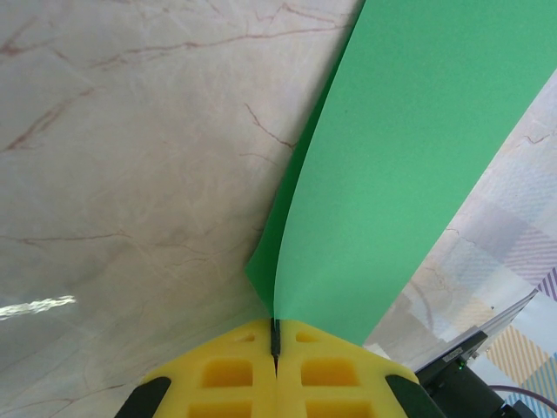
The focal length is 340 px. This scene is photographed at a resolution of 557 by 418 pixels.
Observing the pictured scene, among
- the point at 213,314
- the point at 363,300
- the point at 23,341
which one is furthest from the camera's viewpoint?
the point at 363,300

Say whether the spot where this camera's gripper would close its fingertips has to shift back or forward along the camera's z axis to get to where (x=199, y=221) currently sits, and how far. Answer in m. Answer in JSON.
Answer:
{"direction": "back", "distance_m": 0.021}

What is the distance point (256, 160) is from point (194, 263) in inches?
1.09

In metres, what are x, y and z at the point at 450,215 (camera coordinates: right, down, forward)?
(0.076, 0.002, 0.146)

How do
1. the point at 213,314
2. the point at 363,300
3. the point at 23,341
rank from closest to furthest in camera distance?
1. the point at 23,341
2. the point at 213,314
3. the point at 363,300

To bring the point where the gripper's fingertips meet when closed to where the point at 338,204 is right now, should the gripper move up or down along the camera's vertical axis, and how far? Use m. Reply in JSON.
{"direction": "up", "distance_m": 0.037}

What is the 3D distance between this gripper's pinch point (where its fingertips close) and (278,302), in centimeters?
1.1

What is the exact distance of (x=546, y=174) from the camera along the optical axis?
19.9 cm

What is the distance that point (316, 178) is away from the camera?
3.24 inches

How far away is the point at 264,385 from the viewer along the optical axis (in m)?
0.061

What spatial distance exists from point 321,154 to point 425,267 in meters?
0.121

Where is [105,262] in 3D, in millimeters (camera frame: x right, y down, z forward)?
(-32, 10, 65)

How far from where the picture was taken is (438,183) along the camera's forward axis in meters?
0.121

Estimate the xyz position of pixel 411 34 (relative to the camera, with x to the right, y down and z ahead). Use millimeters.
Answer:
(30, -38, 73)

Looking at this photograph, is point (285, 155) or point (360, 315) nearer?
point (285, 155)

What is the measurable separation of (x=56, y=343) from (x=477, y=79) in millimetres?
126

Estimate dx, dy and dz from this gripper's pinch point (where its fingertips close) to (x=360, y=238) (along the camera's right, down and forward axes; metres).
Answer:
(0.027, -0.026, 0.017)

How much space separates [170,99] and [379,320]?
149 mm

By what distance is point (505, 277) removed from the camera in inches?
12.74

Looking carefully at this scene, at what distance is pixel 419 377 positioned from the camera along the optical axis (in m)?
0.368

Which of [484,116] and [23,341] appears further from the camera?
[484,116]

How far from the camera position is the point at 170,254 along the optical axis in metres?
0.073

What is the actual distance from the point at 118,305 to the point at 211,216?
28mm

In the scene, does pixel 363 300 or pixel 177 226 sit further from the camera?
pixel 363 300

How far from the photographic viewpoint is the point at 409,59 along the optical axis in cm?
7.7

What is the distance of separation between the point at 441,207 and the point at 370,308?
0.173ft

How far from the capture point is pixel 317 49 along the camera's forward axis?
64mm
